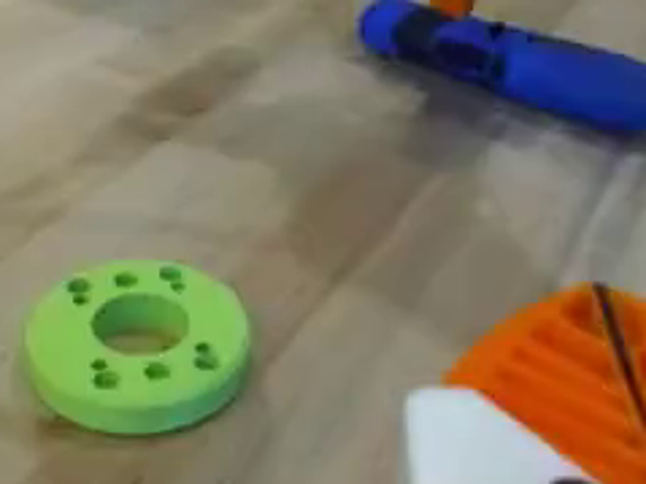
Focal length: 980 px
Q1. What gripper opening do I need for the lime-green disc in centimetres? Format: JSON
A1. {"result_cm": 8.6}

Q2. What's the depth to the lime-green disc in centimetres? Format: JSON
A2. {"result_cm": 41.4}

